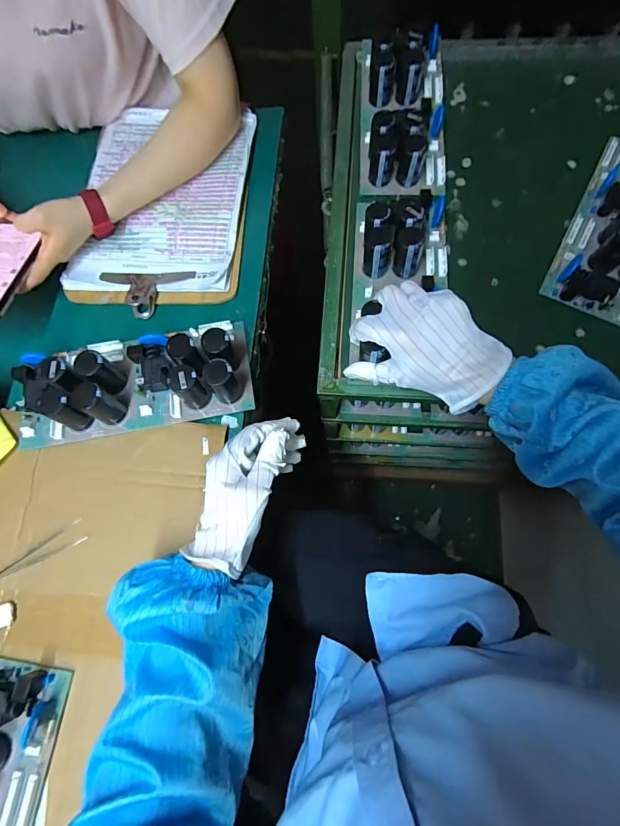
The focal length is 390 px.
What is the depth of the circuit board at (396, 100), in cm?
51.4
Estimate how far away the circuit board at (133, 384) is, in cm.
40.9
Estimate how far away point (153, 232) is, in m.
0.494
